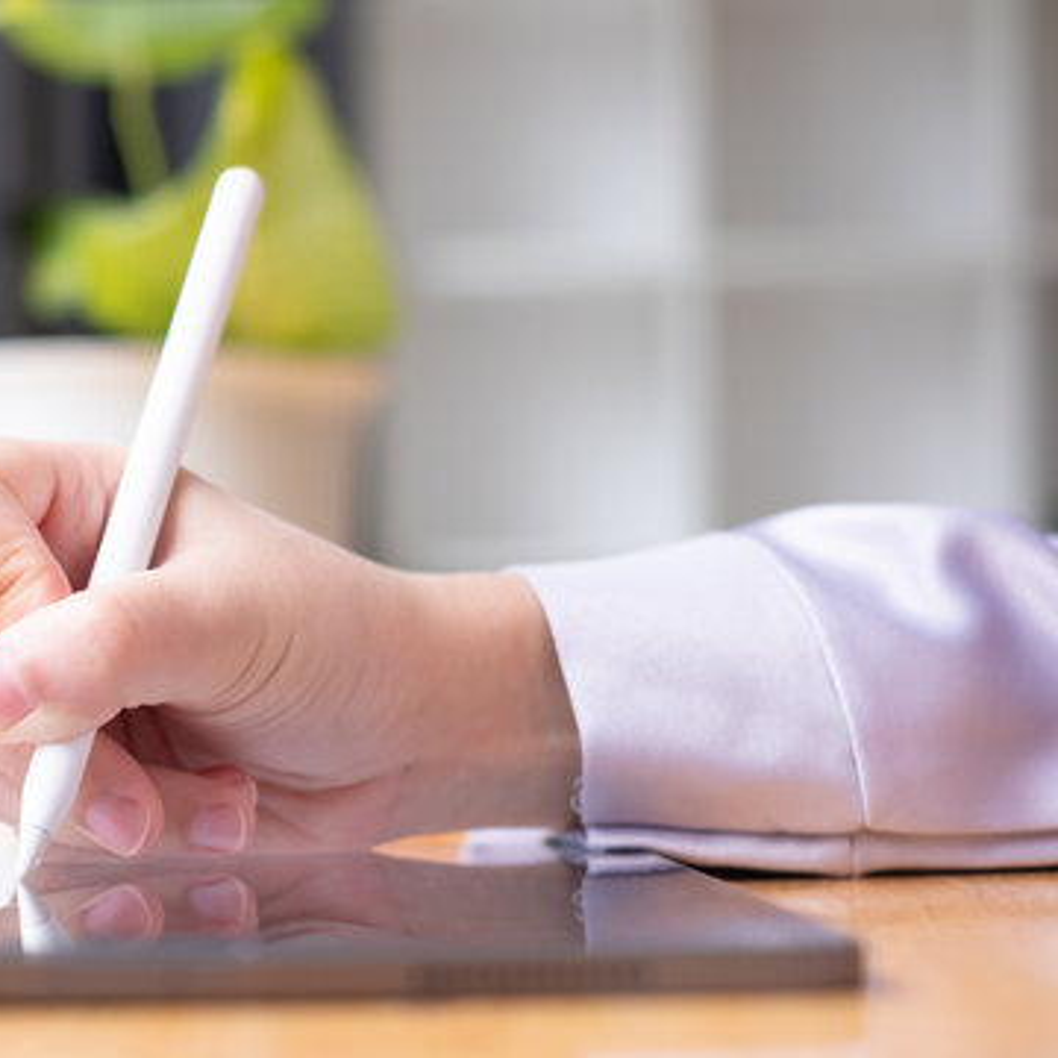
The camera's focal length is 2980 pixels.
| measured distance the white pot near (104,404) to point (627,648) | 0.330 m |
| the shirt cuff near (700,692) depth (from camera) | 0.574 m |
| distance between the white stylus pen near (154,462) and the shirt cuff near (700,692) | 0.124 m |
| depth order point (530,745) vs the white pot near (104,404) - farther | the white pot near (104,404) |
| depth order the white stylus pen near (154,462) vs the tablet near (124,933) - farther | the white stylus pen |
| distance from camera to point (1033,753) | 0.577 m |
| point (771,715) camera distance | 0.572 m |
